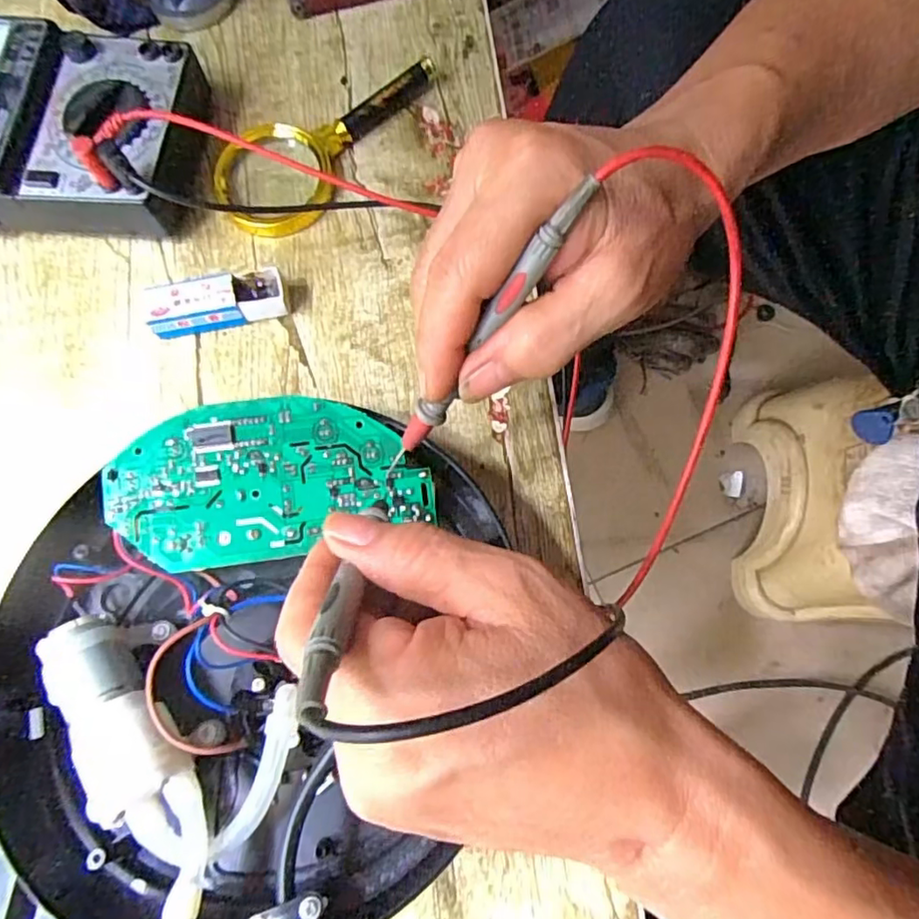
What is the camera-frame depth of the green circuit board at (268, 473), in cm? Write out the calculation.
Edges: (103, 516), (429, 470)
Physical size parallel to the image plane ≈ 15.0 cm
Apparent size = √((429 - 103)² + (516 - 470)²) = 329 px
Focal length ≈ 590 px
Distance from the camera = focal length · physical size / apparent size = 590 · 15.0 / 329 = 26.9 cm
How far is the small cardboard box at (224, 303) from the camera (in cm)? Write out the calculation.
Edges: (145, 316), (284, 289)
Physical size parallel to the image plane ≈ 7.8 cm
Apparent size = √((284 - 145)² + (316 - 289)²) = 142 px
Distance from the camera = focal length · physical size / apparent size = 590 · 7.8 / 142 = 32.4 cm
